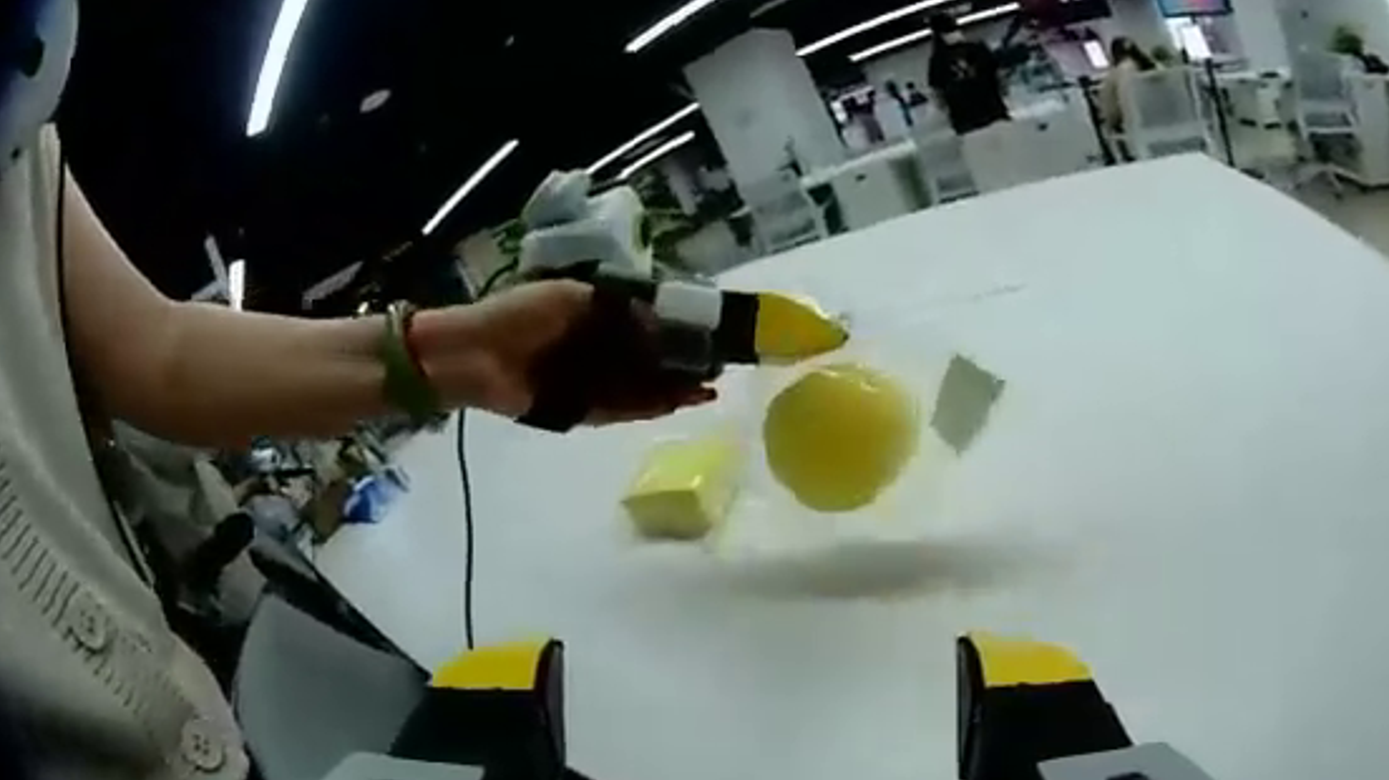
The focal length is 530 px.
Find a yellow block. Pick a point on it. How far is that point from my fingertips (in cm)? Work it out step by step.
Where the fingertips would meet: at (802, 629), depth ~ 12.8 cm
Yellow block: at (683, 489), depth ~ 40.1 cm
Forward = object depth - fingertip depth = 40.1 - 12.8 = 27.3 cm
Right of the fingertips ~ -6.8 cm
Down from the fingertips ~ 0.3 cm
Straight-line distance = sqrt(forward**2 + right**2 + down**2) = sqrt(27.3**2 + (-6.8)**2 + 0.3**2) = 28.1 cm
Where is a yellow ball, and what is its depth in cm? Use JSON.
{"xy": [841, 436], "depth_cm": 27.0}
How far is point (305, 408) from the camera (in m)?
0.215
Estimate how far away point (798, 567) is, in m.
0.333
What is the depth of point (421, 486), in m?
0.973
